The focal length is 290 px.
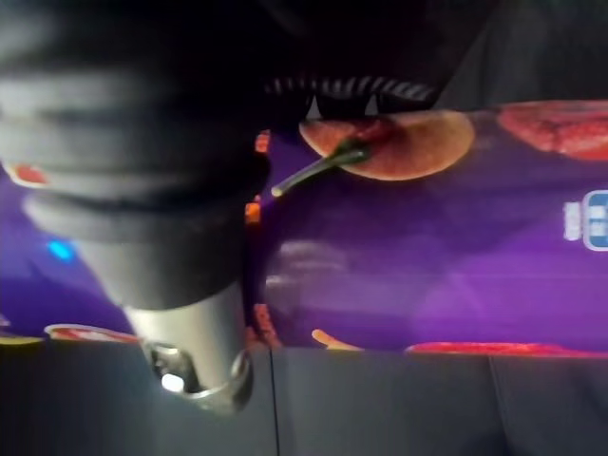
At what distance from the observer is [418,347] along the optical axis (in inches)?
3.01

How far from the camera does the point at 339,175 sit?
0.074m

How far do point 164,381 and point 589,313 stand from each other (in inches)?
4.12

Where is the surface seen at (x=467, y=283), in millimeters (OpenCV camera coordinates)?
(41, 11, 69)

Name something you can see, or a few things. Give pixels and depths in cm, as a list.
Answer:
- purple chips can (427, 237): 6.9 cm

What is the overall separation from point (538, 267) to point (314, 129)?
63mm

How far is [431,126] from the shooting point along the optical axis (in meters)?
0.074

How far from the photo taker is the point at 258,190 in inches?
2.47

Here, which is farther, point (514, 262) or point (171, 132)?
point (514, 262)

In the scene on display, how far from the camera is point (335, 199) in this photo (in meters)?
0.073

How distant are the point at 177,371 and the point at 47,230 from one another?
0.043m

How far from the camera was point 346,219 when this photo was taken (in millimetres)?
72

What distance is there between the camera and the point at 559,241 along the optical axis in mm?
65

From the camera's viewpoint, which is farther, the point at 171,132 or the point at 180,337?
the point at 180,337

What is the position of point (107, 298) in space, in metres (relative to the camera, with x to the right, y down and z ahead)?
(-0.056, 0.018, 0.085)

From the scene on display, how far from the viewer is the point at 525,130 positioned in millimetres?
70

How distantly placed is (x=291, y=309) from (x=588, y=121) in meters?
0.088
